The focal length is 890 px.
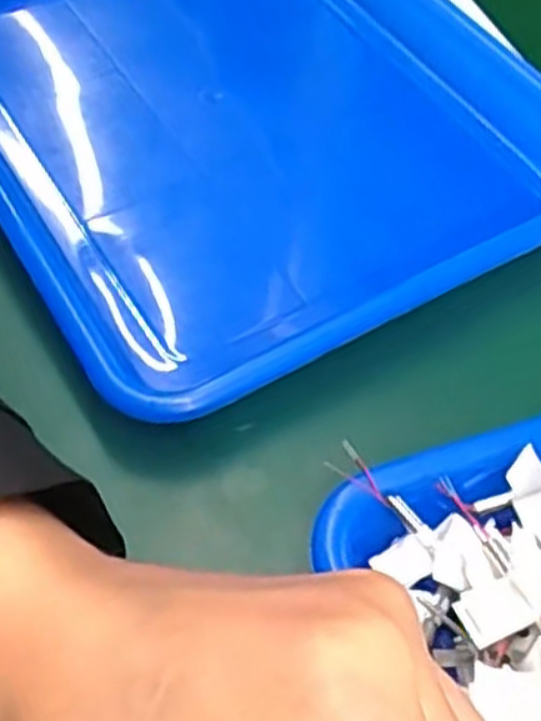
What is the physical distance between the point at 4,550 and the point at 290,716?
3.03 inches

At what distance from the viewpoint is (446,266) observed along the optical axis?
0.345m

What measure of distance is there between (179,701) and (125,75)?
0.354 meters

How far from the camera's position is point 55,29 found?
465mm

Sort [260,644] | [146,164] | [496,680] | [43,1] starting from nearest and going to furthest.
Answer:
1. [260,644]
2. [496,680]
3. [146,164]
4. [43,1]

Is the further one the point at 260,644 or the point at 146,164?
the point at 146,164

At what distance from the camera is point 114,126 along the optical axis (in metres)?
0.424

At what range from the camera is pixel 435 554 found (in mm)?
278

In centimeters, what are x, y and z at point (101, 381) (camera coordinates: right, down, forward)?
(-6.0, 0.8, 31.6)

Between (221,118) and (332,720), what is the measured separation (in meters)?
0.338

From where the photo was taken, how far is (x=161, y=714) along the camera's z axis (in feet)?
0.500

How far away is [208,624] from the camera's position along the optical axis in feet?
0.535

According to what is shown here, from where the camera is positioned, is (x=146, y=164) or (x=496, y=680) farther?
(x=146, y=164)

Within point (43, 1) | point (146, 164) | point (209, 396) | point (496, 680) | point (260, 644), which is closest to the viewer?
point (260, 644)

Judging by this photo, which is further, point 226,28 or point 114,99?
point 226,28

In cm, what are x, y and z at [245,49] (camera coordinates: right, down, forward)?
(-1.4, -17.4, 49.5)

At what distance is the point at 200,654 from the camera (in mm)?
157

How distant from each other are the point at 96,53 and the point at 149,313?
16.4cm

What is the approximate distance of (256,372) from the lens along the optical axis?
0.317 m

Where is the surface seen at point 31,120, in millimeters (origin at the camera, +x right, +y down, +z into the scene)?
(-114, -114, 421)

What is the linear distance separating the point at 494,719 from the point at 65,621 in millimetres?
116

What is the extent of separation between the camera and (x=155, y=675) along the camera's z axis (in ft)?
0.514
